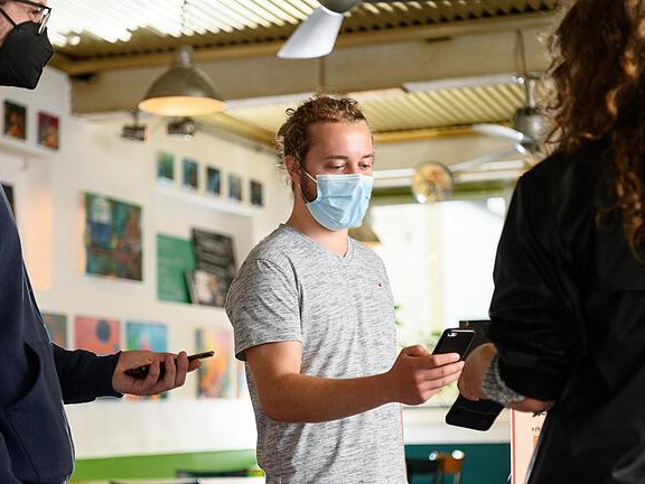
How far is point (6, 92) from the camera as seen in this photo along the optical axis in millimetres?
7887

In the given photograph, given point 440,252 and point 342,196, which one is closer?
point 342,196

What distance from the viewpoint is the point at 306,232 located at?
2.59 metres

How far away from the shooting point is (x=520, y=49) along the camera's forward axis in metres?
7.85

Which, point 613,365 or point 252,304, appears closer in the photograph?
point 613,365

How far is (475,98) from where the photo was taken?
1016 centimetres

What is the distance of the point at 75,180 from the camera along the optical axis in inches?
339

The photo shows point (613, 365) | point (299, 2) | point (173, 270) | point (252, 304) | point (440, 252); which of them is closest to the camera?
point (613, 365)

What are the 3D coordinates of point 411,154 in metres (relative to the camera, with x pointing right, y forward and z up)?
(0.90, 11.71, 0.88)

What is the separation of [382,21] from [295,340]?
19.8 feet

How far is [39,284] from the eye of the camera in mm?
8223

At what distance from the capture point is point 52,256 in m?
8.24

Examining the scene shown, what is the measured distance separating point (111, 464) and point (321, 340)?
262 inches

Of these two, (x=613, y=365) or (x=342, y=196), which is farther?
(x=342, y=196)

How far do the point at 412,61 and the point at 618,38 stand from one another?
6.59 metres

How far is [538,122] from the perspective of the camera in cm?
732

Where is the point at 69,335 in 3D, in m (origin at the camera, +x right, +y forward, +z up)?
(-1.80, 8.32, -0.67)

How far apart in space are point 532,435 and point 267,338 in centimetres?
78

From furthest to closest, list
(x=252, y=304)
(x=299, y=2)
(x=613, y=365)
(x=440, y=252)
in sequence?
(x=440, y=252), (x=299, y=2), (x=252, y=304), (x=613, y=365)

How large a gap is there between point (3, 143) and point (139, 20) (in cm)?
124

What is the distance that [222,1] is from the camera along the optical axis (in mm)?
7582

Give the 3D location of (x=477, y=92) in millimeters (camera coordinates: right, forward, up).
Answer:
(1327, 9953, 1279)

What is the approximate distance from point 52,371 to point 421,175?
7.79 meters
